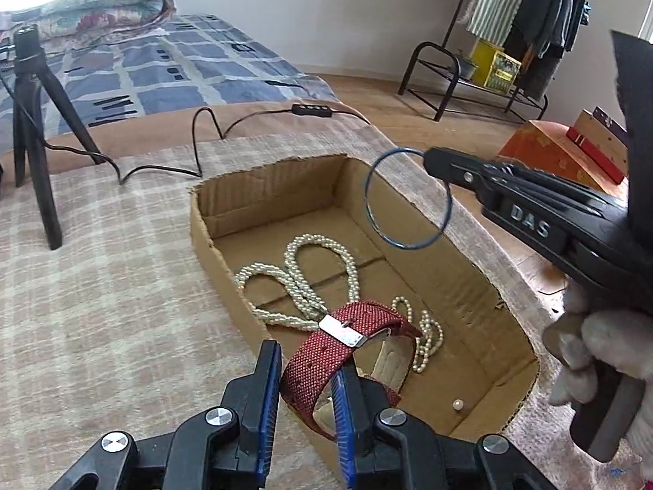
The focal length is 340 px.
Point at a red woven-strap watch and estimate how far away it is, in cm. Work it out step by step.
Position in the image: (343, 331)
Endpoints: (298, 415), (388, 308)
Size in pixels = sqrt((388 - 298)^2 + (415 - 308)^2) = 140 px
Real size: about 5.1 cm
Depth = focal length * real size / size in pixels = 340 * 5.1 / 140 = 12.4 cm
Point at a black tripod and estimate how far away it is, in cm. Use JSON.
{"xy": [40, 72], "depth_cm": 19.5}
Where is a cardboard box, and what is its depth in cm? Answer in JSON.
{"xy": [248, 214], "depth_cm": 29.8}
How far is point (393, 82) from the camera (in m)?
1.92
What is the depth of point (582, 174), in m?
1.09
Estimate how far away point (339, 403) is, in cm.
9.0
